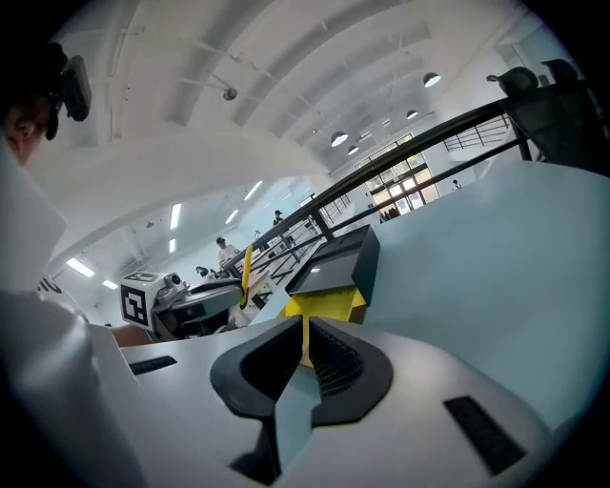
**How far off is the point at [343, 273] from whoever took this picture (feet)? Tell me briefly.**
Estimated at 1.0 ft.

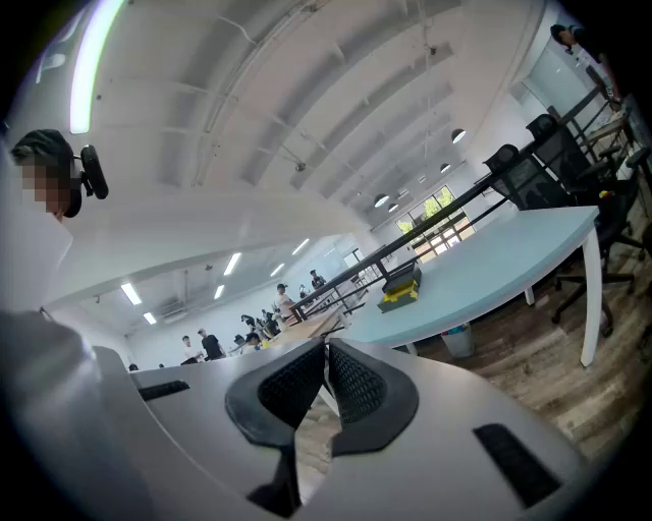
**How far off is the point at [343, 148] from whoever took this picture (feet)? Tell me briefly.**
Estimated at 11.9 ft.

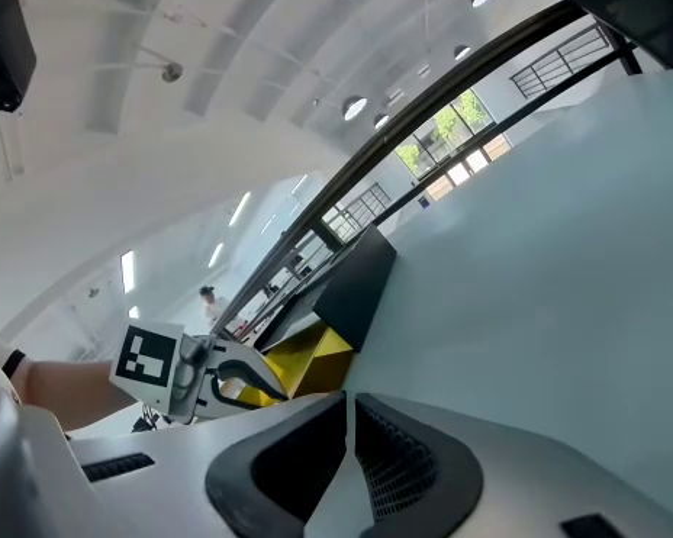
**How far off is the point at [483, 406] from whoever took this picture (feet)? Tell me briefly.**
Estimated at 0.3 ft.

